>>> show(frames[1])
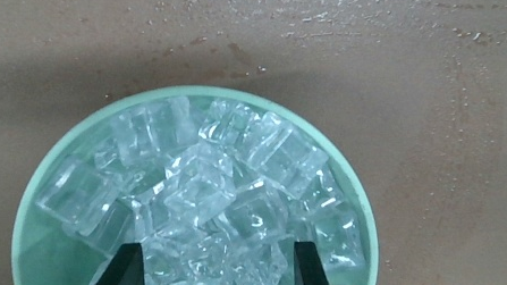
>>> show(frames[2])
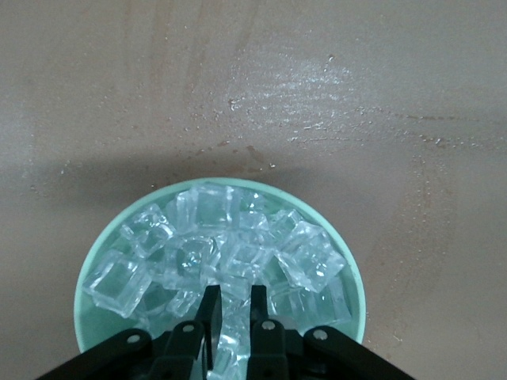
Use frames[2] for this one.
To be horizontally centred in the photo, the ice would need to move right.
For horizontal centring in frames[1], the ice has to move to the right.
